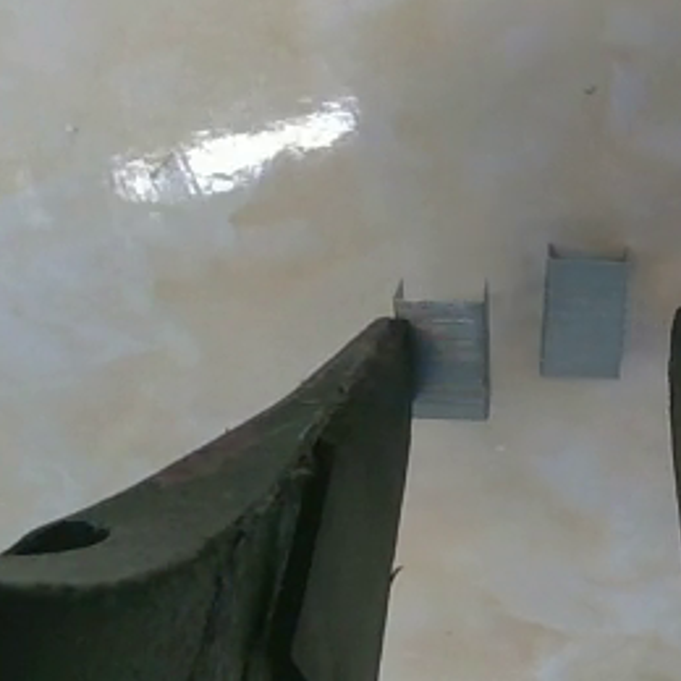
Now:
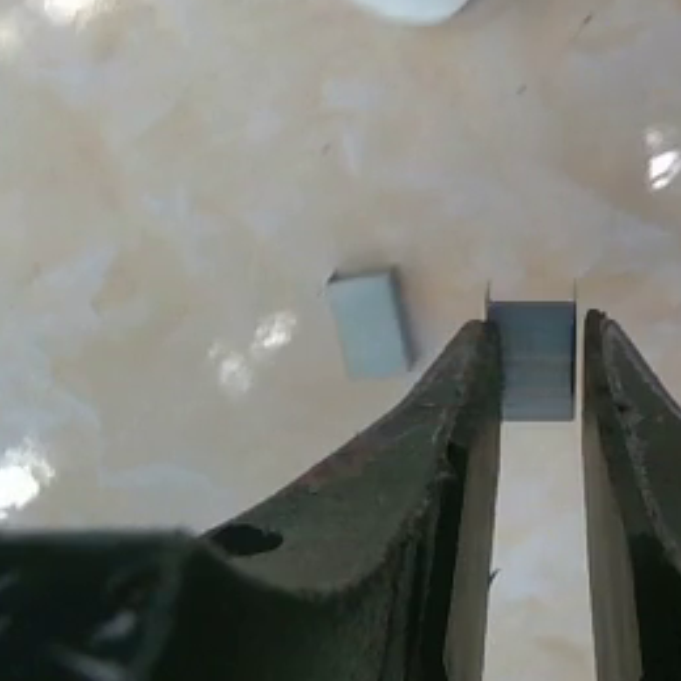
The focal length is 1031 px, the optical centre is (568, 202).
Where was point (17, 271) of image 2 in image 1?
[142, 157]
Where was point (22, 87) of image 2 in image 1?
out of view
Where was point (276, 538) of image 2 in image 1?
on the gripper
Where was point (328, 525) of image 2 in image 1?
on the gripper
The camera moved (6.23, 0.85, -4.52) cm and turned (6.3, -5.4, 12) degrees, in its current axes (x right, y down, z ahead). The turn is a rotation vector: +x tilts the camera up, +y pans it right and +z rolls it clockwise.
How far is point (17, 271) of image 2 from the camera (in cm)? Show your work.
Match in image 1: (142, 157)
Lens distortion: small
Corrected for the turn = (142, 157) rotated by (-6.3, 5.4, -12) degrees = (261, 347)
Shift in x = 261 - 17 = 244 px
Pixels from centre = 261 - 568 = -307 px
Depth = (focal length · move right - pixels from centre · move ahead) / shift = (1031 · 6.23 - (-307) · (-4.52)) / 244 = (6423.13 - 1387.64) / 244 = 5035.49 / 244 = 20.6 cm
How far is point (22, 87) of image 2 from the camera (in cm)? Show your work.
Match in image 1: out of view, so can't triangulate
Depth by eye ≈ 19.3 cm
